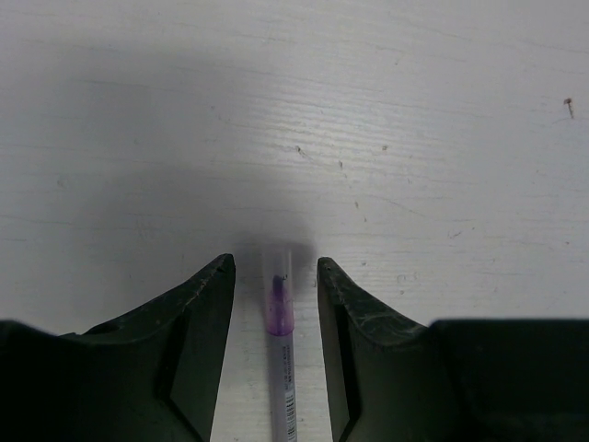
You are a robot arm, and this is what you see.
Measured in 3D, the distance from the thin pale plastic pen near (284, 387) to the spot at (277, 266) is 5.9 centimeters.
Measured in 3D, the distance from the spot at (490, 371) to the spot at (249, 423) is 17.0 centimeters.
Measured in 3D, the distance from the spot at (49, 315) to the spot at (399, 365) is 15.4 centimeters.
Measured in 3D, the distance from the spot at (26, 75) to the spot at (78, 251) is 6.6 centimeters.
